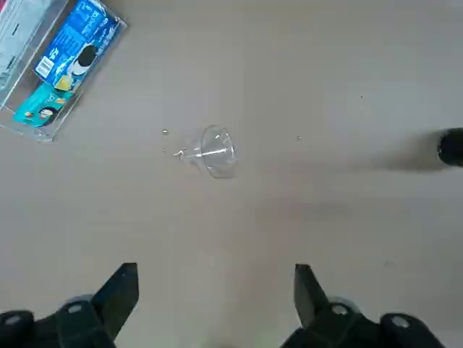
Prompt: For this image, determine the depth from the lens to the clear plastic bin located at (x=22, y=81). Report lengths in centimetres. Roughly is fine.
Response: The depth is 56 centimeters.

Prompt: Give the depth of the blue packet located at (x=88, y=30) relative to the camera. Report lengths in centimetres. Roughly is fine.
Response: Somewhere near 53 centimeters.

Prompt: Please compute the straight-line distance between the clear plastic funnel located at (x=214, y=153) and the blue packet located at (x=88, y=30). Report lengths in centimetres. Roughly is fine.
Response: ~34 centimeters

